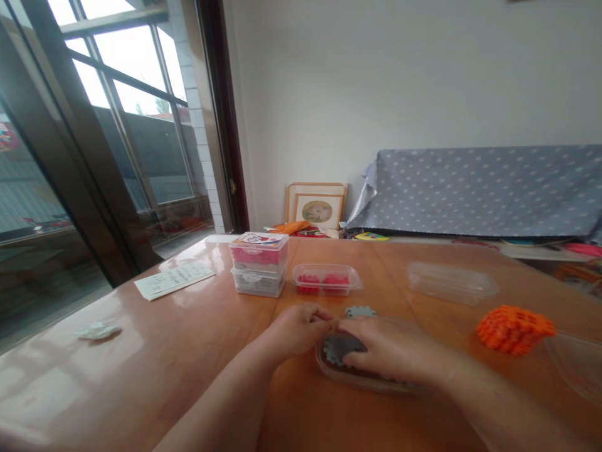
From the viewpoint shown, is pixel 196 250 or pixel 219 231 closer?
pixel 196 250

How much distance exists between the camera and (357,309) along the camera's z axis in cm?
41.9

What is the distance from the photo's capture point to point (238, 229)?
1622 mm

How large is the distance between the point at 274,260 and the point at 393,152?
124.0cm

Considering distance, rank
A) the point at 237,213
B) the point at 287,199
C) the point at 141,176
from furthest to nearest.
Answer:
the point at 141,176 > the point at 287,199 > the point at 237,213

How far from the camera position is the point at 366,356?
263mm

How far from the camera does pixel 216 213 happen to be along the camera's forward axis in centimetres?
162.1

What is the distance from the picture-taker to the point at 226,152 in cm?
134.4

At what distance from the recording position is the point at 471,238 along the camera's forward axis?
166.4 centimetres

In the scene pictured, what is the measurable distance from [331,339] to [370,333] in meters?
0.120

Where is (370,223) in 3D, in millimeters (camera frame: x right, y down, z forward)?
(504, -17, 1494)

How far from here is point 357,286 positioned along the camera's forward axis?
0.481 meters

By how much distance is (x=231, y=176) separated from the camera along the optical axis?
142.0 cm

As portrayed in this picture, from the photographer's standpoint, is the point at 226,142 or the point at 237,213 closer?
the point at 226,142

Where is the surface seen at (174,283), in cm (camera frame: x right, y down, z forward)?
(-35.6, 21.3, 53.1)

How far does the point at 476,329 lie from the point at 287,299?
1.274 ft

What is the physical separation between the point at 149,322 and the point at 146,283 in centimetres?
17.4

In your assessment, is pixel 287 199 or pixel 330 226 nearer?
pixel 330 226

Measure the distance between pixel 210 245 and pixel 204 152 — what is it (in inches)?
39.81

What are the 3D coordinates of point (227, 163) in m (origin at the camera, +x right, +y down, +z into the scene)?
(-0.514, -0.575, 1.386)

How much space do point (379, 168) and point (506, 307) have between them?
1139 millimetres

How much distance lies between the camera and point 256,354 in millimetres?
242

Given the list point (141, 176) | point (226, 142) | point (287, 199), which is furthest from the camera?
point (141, 176)
